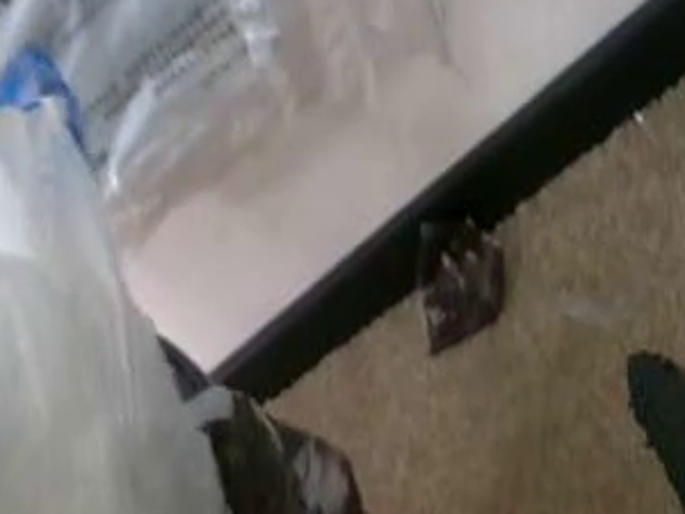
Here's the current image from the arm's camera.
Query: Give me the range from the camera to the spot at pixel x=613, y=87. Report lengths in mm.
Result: 469 millimetres
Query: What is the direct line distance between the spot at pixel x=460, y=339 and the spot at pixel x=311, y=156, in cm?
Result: 13.5 centimetres
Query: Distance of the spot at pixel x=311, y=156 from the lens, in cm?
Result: 47.1 centimetres
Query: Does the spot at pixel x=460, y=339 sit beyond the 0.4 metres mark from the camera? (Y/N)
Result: Y
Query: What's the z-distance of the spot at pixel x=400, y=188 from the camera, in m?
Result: 0.499 metres
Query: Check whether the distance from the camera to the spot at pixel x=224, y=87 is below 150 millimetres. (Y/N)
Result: N
